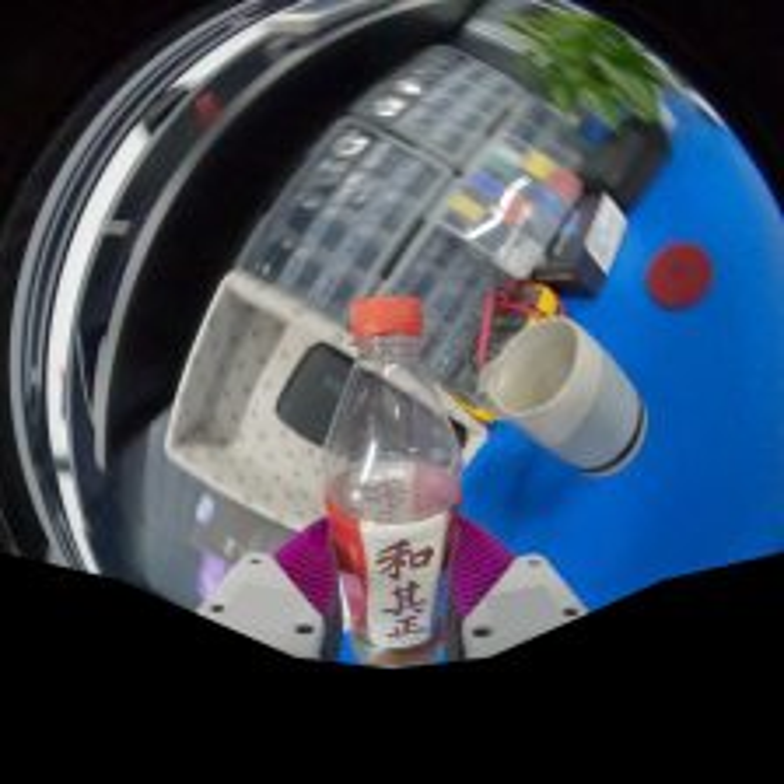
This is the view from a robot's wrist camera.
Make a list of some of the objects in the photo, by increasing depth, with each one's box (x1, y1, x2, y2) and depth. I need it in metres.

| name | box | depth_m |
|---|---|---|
| white cup | [480, 318, 648, 476] | 0.200 |
| small black box | [532, 192, 626, 298] | 0.252 |
| clear plastic organizer box | [438, 116, 581, 280] | 0.298 |
| yellow multimeter | [455, 280, 564, 424] | 0.315 |
| clear plastic organizer box | [238, 119, 448, 326] | 0.338 |
| clear plastic organizer box | [378, 224, 508, 392] | 0.381 |

